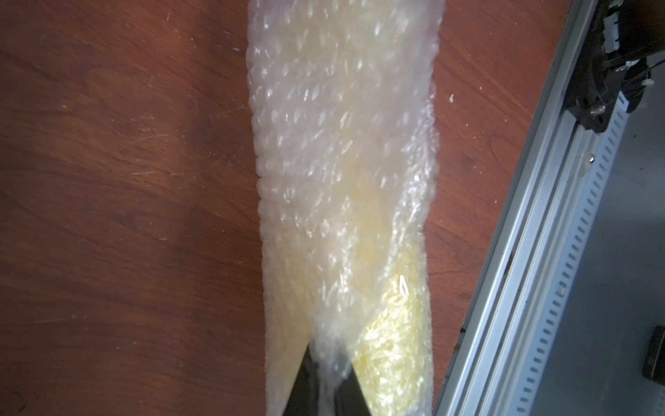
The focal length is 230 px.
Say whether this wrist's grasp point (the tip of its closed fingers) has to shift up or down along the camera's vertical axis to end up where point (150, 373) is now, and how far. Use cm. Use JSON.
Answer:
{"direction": "down", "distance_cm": 4.0}

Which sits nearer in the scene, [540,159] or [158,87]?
[158,87]

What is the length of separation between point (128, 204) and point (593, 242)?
0.465m

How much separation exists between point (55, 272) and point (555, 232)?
1.384 feet

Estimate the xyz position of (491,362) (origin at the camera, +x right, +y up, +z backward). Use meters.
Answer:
(0.173, -0.148, -0.246)

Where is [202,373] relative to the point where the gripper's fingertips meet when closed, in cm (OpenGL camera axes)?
(-8.1, -4.6, -5.5)

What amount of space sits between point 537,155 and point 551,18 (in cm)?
12.9

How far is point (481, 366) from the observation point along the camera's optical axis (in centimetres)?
24.1

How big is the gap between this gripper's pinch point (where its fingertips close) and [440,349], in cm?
17.9

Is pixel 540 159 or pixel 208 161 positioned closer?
pixel 208 161

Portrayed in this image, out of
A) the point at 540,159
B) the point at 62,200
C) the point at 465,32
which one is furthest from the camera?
the point at 540,159

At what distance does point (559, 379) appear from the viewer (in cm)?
28.0

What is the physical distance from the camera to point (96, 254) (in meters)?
0.127

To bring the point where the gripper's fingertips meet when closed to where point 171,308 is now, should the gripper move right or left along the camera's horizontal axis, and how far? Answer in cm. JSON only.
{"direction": "left", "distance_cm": 9.5}

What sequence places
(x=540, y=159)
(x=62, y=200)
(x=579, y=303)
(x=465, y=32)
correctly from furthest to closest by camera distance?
(x=579, y=303), (x=540, y=159), (x=465, y=32), (x=62, y=200)

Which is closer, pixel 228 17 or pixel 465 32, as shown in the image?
pixel 228 17

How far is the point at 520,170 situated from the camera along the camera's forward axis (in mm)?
243

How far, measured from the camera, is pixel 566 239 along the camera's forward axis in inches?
10.47

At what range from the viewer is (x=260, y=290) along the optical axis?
0.158 m

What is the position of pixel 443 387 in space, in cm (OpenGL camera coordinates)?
(11.7, -16.5, -23.5)

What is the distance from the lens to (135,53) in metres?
0.126

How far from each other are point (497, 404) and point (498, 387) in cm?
1.7

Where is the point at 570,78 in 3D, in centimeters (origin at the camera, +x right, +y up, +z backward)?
(26.4, 13.8, -25.4)

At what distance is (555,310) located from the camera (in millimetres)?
267

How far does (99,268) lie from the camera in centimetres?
12.8

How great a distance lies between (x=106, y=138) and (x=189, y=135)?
0.130 feet

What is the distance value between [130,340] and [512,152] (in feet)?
1.122
